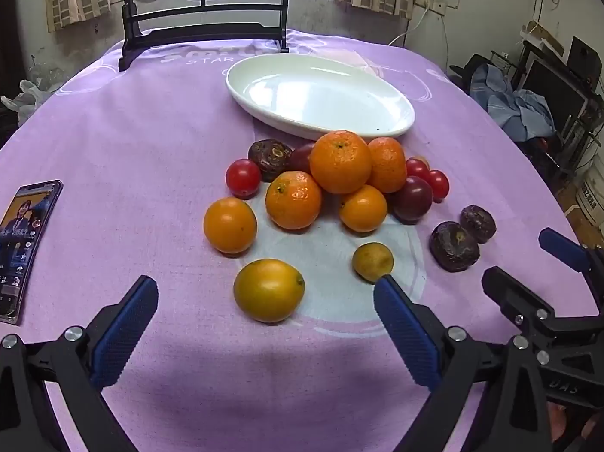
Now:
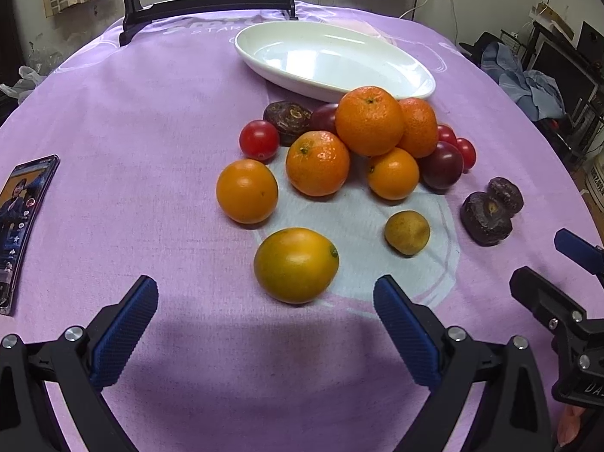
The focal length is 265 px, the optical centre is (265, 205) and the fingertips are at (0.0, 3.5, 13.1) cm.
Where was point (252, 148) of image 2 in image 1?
[236, 185]
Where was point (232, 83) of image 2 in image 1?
[222, 118]
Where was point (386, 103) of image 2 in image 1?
[355, 146]
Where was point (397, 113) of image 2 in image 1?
[365, 155]
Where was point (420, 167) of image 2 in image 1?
[389, 201]
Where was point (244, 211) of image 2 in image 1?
[226, 243]
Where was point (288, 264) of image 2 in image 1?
[260, 289]
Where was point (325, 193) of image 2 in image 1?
[299, 226]
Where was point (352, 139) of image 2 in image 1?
[323, 179]
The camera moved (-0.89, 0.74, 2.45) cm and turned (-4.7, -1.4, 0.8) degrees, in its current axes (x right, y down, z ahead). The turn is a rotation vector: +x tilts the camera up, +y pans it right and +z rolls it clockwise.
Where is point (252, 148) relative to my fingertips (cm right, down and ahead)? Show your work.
Same point in image 1: (236, 185)
Lens distortion: too large to triangulate
Depth by eye ≈ 18.4 cm
Right of the camera = (x - centre x) * depth / focal length = (252 - 265) * 18.4 / 265 = -0.9 cm
Down from the camera = (y - centre y) * depth / focal length = (148 - 205) * 18.4 / 265 = -4.0 cm
From the fingertips = (right, down, depth) - fingertips = (-0.9, -4.0, 18.4) - (0.0, 3.5, 13.1) = (-0.9, -7.5, 5.3) cm
Would closing now pinch that exact spot? no
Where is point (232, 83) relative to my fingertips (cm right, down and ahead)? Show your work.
Same point in image 1: (222, 118)
Lens distortion: too large to triangulate
Depth by eye ≈ 26.7 cm
Right of the camera ≈ -3.6 cm
Down from the camera ≈ -13.4 cm
From the fingertips = (right, down, depth) - fingertips = (-3.6, -13.4, 26.7) - (0.0, 3.5, 13.1) = (-3.6, -16.9, 13.6) cm
Would closing now pinch that exact spot? no
